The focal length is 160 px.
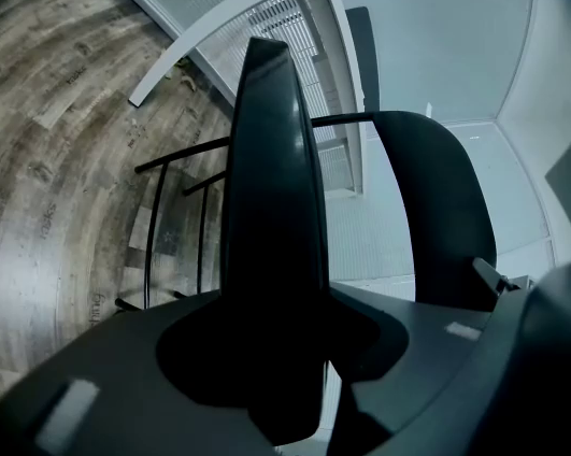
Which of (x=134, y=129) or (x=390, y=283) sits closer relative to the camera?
(x=134, y=129)

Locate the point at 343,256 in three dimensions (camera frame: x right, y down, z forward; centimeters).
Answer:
(40.0, 20.2, 109.6)

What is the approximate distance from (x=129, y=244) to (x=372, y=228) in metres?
1.291

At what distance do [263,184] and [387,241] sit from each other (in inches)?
45.24

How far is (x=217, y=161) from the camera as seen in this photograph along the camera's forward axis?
2.668 ft

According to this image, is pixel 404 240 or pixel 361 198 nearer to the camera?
pixel 404 240

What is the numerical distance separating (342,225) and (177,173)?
1063mm

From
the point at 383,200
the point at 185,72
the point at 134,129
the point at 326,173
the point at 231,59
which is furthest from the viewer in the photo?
the point at 326,173

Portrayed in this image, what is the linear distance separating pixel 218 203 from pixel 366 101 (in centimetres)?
118.5

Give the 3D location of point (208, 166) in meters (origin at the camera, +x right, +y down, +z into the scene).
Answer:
(-0.403, -0.315, 0.748)

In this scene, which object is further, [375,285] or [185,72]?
[375,285]

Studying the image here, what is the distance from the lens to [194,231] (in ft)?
2.167

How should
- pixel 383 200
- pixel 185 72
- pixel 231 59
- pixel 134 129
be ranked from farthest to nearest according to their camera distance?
1. pixel 383 200
2. pixel 231 59
3. pixel 185 72
4. pixel 134 129

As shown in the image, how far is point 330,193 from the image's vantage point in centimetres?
115.5

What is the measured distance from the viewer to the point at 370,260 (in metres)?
1.016

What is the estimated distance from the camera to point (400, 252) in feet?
3.106

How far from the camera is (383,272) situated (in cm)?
96.5

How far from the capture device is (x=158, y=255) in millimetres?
504

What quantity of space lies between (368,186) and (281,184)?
125.8cm

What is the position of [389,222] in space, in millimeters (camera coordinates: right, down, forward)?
(718, -26, 1017)

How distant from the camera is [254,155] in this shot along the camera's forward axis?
0.293 feet

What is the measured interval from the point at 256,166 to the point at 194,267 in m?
0.705

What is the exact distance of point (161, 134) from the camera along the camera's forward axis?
0.503m
